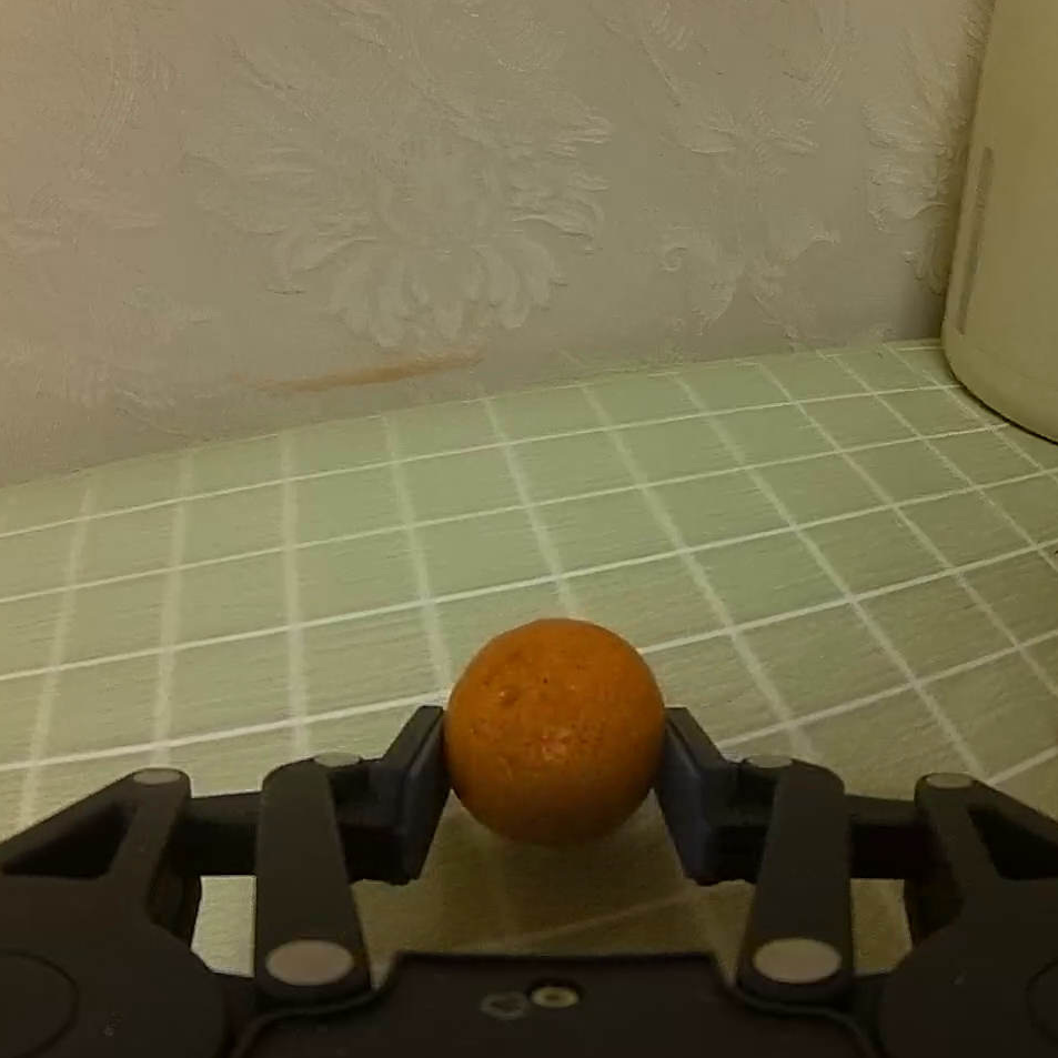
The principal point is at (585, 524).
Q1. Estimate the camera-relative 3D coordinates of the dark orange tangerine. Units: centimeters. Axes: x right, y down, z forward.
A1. (-0.1, 3.4, 12.9)

